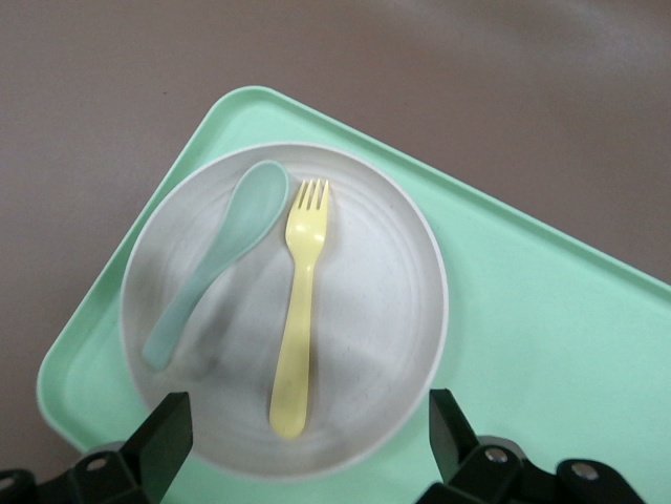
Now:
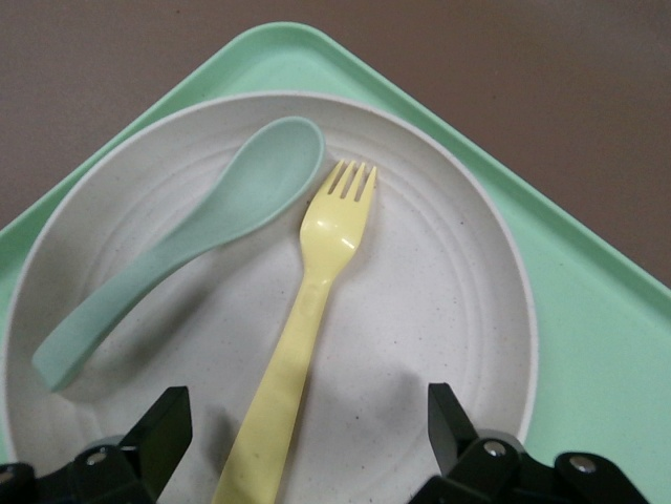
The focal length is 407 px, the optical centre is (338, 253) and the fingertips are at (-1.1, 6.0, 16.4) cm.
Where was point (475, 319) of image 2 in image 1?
[412, 269]
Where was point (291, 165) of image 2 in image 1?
[270, 194]
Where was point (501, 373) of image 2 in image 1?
[431, 300]
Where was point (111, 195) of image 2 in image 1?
[158, 242]
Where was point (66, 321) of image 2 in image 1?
[156, 327]
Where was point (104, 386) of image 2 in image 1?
[187, 364]
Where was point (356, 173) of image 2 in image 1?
[315, 188]
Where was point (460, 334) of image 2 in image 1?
[405, 281]
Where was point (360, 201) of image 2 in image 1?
[320, 208]
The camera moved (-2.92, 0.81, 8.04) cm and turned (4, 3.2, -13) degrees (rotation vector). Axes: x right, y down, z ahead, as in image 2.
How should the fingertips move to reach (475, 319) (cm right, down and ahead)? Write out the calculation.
Match in image 1: (412, 269)
Lens distortion: small
Corrected for the turn = (412, 269) rotated by (-4, -3.2, 13) degrees = (381, 311)
Shift in x = 381 − 475 = -94 px
Pixels from centre = 381 − 338 = 43 px
Depth = (focal length × move right − pixels from centre × move ahead) ÷ shift = (407 × (-2.92) − 43 × 8.04) ÷ (-94) = (-1188.44 − 345.72) ÷ (-94) = -1534.16 ÷ (-94) = 16.3 cm
Right of the camera = (x − centre x) × depth ÷ focal length = (475 − 338) × 16.3 ÷ 407 = 5.5 cm
Down from the camera = (y − centre y) × depth ÷ focal length = (319 − 253) × 16.3 ÷ 407 = 2.6 cm
Offset = (right, down, depth) − fingertips = (5.5, 2.6, 16.3) − (-1.1, 6.0, 16.4) = (6.6, -3.4, -0.1) cm
Between the fingers? no
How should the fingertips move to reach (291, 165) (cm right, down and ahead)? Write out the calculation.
Match in image 1: (270, 194)
Lens distortion: small
Corrected for the turn = (270, 194) rotated by (-4, -3.2, 13) degrees = (259, 206)
Shift in y = 206 − 165 = 41 px
Pixels from centre = 206 − 253 = -47 px
Depth = (focal length × move down − pixels from centre × move ahead) ÷ shift = (407 × 0.81 − (-47) × 8.04) ÷ 41 = (329.67 − (-377.88)) ÷ 41 = 707.55 ÷ 41 = 17.3 cm
Right of the camera = (x − centre x) × depth ÷ focal length = (291 − 338) × 17.3 ÷ 407 = -2.0 cm
Down from the camera = (y − centre y) × depth ÷ focal length = (165 − 253) × 17.3 ÷ 407 = -3.7 cm
Offset = (right, down, depth) − fingertips = (-2.0, -3.7, 17.3) − (-1.1, 6.0, 16.4) = (-0.9, -9.7, 0.9) cm
Between the fingers? no
